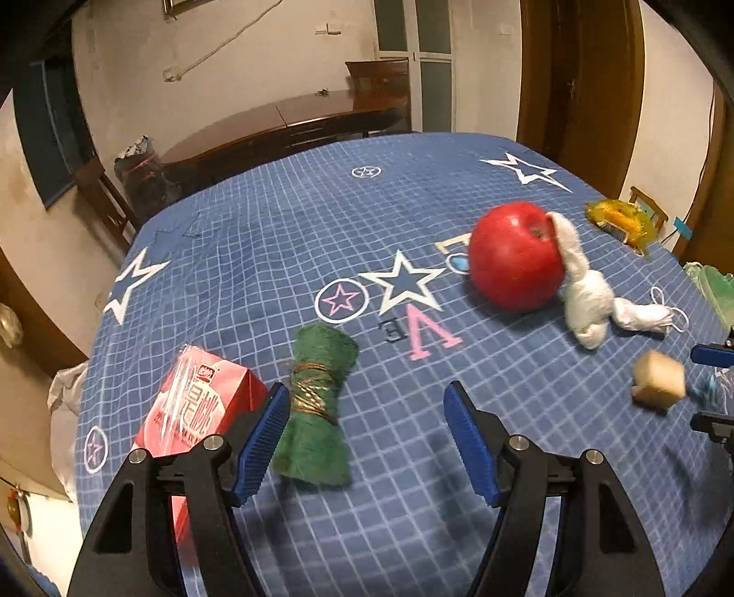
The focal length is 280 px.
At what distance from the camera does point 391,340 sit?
0.192 m

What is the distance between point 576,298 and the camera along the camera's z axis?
0.161 m

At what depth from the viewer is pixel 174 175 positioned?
0.700 meters

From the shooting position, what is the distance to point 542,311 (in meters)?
0.196

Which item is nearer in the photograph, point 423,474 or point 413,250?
point 423,474

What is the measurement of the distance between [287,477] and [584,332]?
0.730 ft

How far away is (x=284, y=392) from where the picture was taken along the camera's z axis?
109mm

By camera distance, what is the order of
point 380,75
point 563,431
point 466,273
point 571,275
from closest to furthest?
point 563,431 → point 571,275 → point 466,273 → point 380,75

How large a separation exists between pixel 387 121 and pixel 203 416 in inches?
38.17

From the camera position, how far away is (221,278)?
0.252 m

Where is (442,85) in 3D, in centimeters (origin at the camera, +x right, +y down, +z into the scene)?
(60.5, -182.0, 165.4)

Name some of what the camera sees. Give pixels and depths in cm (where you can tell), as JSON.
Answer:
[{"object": "red drink carton", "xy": [193, 413], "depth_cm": 12.9}, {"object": "blue checked tablecloth", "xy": [257, 239], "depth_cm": 28.9}, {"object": "yellow wrapper", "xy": [620, 221]}, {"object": "bin", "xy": [142, 175], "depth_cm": 115.1}, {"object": "crumpled white tissue", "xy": [587, 299], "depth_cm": 15.4}, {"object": "red apple", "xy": [514, 257], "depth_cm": 16.7}]

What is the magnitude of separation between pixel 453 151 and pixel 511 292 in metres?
0.366

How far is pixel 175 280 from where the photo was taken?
262mm

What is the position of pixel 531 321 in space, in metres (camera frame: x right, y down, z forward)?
(0.127, 0.006, 0.191)

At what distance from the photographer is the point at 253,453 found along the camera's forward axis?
74 millimetres

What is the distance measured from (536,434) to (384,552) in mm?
112

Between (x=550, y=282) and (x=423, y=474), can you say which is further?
(x=550, y=282)
